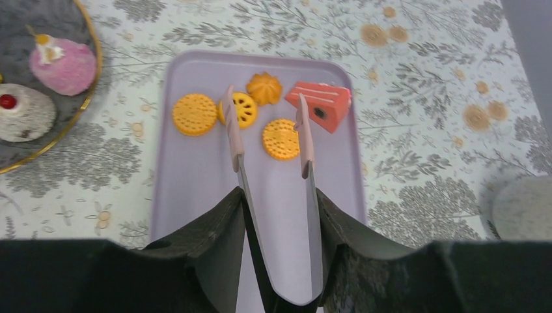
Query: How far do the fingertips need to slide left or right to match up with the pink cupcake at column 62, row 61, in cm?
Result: I'd say 20.5 cm to the left.
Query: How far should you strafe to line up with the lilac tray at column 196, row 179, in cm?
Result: Looks like 8.5 cm to the left.
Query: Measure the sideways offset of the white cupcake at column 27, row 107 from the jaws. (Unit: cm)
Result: Around 23.3 cm to the left.
